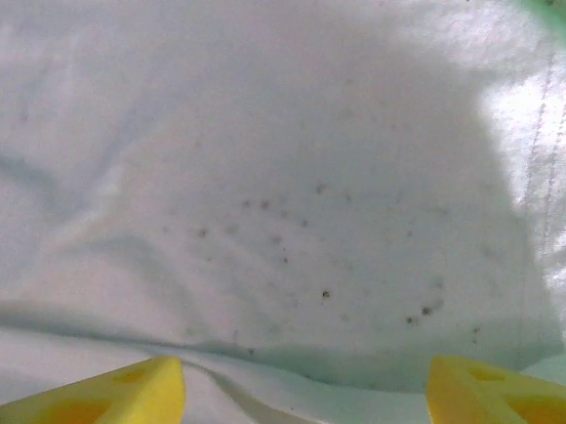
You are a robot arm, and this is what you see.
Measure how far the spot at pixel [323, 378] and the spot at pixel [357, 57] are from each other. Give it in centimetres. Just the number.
11.1
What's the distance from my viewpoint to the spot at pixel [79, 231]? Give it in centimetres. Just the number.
15.1
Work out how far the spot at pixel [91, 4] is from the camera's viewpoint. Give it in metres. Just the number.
0.139
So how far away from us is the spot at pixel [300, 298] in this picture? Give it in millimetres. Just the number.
141
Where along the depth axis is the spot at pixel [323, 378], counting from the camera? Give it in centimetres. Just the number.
14.4
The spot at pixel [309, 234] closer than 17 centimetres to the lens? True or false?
True.
